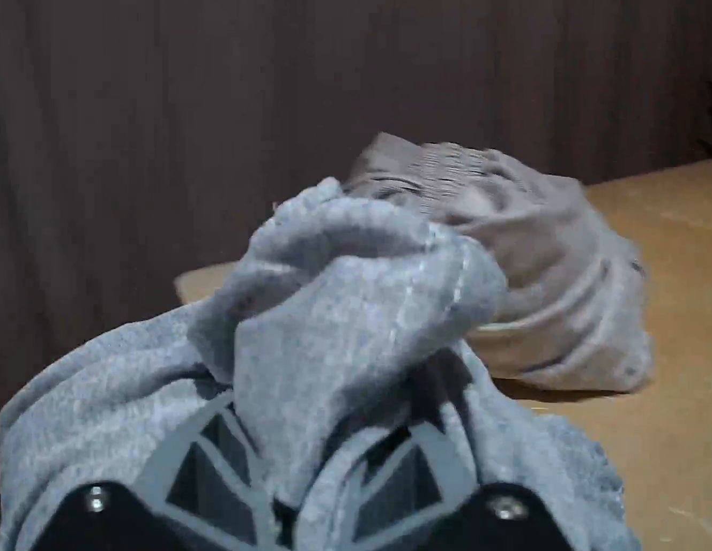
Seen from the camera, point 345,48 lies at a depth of 97.5 cm.
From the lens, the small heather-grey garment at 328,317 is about 11.5 cm away.
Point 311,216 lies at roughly 12.1 cm from the camera.
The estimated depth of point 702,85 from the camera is 139.9 cm.
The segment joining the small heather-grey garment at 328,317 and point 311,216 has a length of 2.4 cm.
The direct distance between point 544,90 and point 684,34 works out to 51.6 cm.
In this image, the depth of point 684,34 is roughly 130.3 cm.
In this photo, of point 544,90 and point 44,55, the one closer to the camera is point 44,55.
